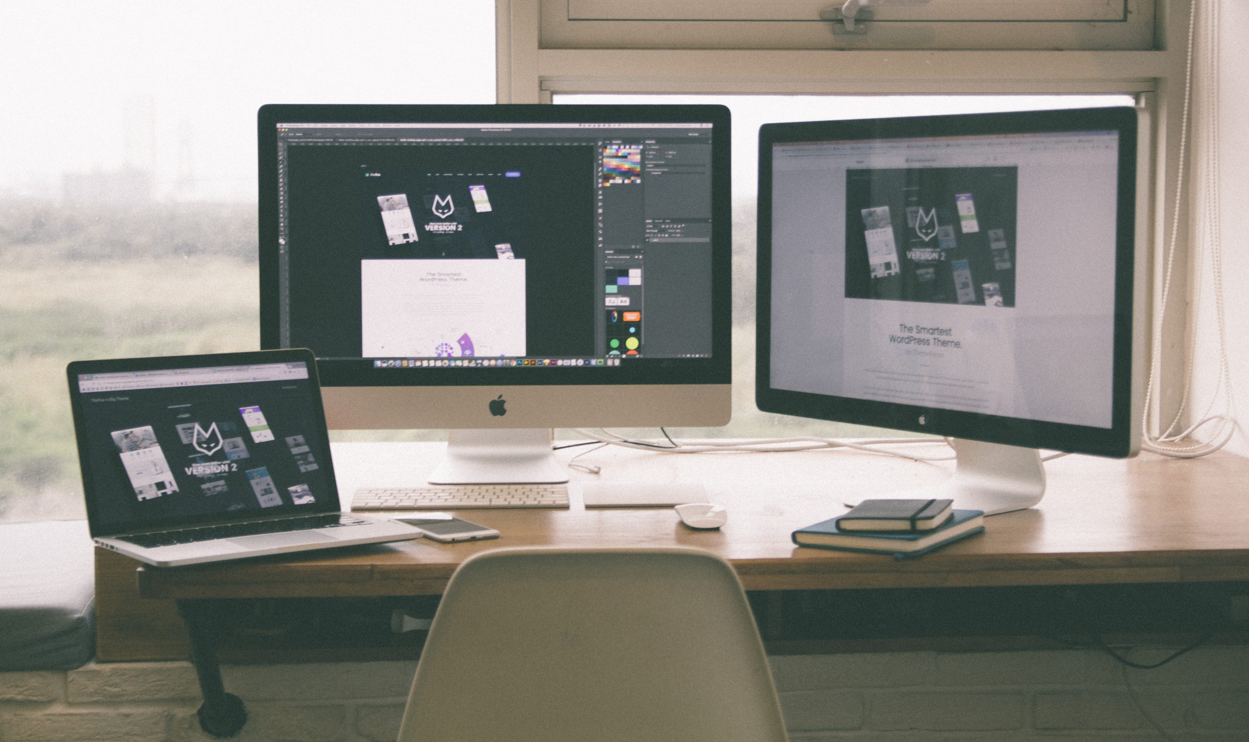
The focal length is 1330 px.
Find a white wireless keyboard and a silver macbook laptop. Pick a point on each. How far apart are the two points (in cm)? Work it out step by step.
White wireless keyboard: at (461, 497), depth ≈ 173.1 cm
Silver macbook laptop: at (210, 457), depth ≈ 162.4 cm
Gap across the image ≈ 29.9 cm
Depth gap = 173.1 - 162.4 = 10.7 cm
Total distance = sqrt(gap across the image^2 + depth gap^2) = sqrt(29.9^2 + 10.7^2) = 31.8 cm
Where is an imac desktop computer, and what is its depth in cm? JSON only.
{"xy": [501, 270], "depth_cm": 182.9}
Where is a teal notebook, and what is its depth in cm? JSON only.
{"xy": [891, 540], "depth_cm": 149.5}
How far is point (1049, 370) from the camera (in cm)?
163.0
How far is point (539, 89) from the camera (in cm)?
216.6
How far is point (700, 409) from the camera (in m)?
1.838
